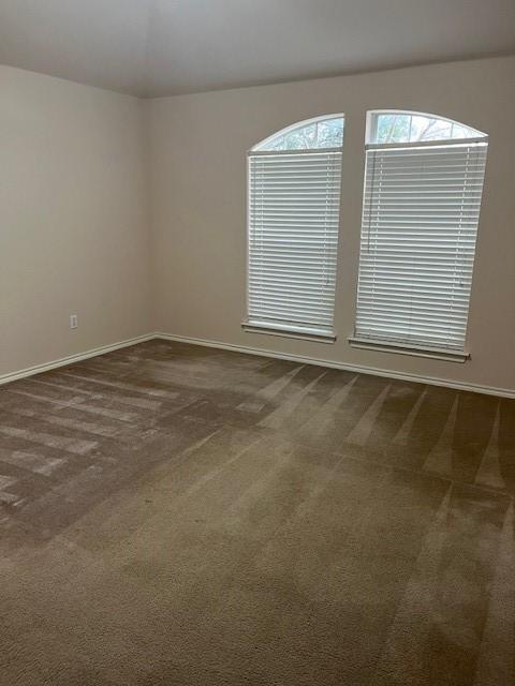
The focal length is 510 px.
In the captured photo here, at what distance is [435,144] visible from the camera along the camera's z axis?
3.86 metres

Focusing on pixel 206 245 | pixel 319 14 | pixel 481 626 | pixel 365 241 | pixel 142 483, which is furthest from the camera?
pixel 206 245

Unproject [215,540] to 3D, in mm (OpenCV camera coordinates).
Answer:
(-183, 857, 2199)

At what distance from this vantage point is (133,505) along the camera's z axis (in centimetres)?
245

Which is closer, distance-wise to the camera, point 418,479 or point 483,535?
point 483,535

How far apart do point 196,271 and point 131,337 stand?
0.98 m

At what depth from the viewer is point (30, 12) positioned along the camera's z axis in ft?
11.1

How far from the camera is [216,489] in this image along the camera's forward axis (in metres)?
2.60

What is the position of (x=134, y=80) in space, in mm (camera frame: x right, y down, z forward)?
(-1108, -2366, 4582)

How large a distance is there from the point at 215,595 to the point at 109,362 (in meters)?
3.14

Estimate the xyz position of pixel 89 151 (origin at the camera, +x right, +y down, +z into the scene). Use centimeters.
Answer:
(-150, -171, 454)

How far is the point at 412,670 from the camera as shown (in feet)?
5.22

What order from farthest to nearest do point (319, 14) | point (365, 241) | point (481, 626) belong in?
point (365, 241), point (319, 14), point (481, 626)

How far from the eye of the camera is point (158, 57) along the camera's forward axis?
427 cm

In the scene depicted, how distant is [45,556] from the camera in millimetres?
2074

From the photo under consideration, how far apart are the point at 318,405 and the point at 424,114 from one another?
92.4 inches

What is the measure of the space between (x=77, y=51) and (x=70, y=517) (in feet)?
11.3

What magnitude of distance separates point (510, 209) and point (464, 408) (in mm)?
1489

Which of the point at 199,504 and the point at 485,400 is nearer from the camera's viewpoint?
the point at 199,504

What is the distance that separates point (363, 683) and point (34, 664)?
102 centimetres

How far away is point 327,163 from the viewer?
4.34 m

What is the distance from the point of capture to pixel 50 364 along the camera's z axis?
14.7ft

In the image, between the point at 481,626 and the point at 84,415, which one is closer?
the point at 481,626
